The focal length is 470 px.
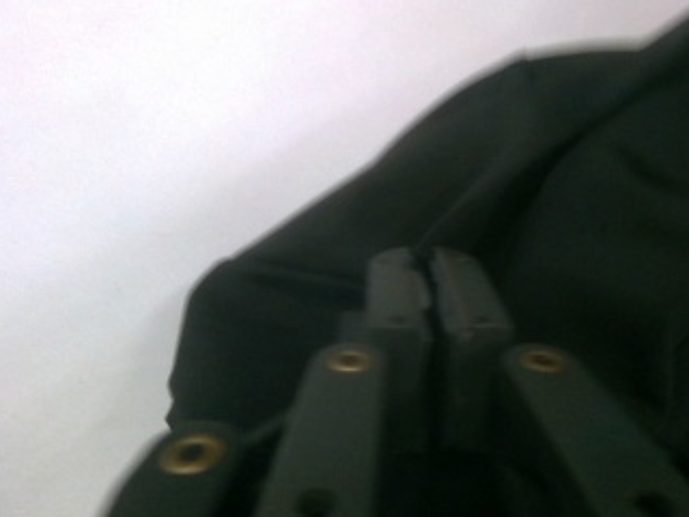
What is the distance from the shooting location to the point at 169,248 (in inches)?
6.43

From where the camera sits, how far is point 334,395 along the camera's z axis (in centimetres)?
6.5

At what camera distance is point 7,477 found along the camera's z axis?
0.411ft

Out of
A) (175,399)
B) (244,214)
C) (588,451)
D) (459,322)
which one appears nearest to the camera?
(588,451)

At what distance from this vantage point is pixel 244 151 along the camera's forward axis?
188mm

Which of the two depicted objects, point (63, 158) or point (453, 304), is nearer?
point (453, 304)

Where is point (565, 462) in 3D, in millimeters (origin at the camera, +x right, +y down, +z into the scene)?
(25, 23, 51)

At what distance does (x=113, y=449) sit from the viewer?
0.129 metres

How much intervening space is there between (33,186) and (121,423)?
0.100 m

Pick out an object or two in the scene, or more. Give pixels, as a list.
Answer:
- dark fabric (608, 216)

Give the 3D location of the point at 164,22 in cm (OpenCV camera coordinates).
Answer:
(-8.8, -11.6, 23.4)

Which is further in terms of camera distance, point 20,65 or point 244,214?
point 20,65

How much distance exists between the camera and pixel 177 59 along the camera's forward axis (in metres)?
0.219

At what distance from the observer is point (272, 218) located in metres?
0.170

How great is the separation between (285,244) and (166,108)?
9.3 cm

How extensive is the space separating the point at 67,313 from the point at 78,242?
2.7 cm

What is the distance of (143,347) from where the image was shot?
5.68 inches

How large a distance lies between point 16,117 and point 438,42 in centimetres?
18.9
